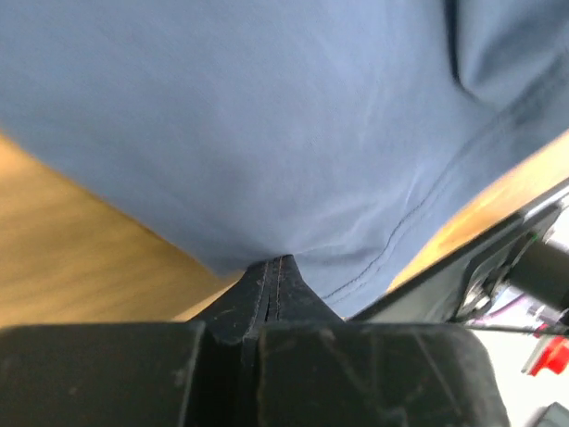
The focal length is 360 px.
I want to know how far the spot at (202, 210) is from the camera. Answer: 119 mm
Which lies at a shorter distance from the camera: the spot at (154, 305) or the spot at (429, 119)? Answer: the spot at (154, 305)
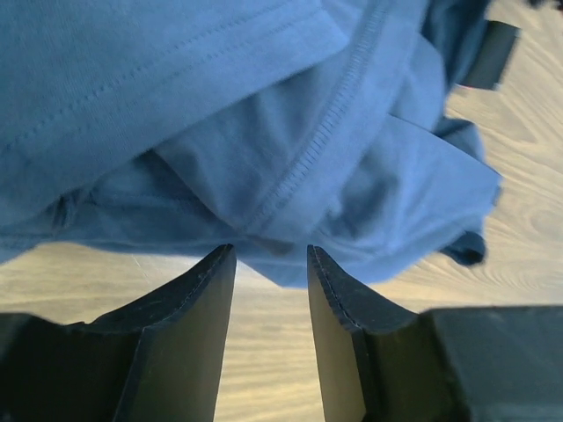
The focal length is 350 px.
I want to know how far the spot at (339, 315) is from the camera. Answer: 74 mm
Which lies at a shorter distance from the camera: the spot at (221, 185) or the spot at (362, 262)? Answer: the spot at (221, 185)
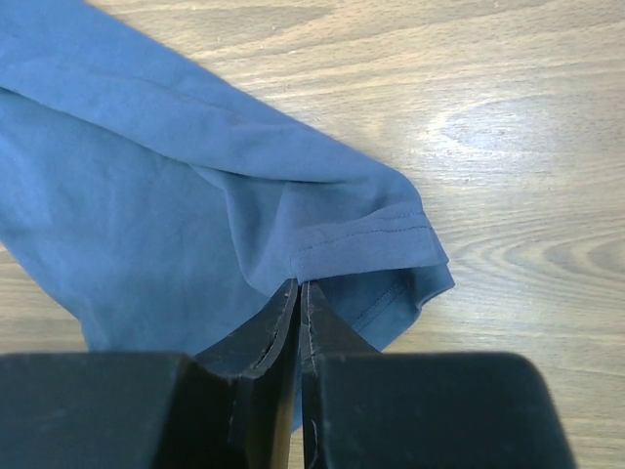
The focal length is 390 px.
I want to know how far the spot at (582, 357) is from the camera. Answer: 207 mm
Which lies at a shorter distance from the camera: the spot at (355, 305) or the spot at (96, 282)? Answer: the spot at (355, 305)
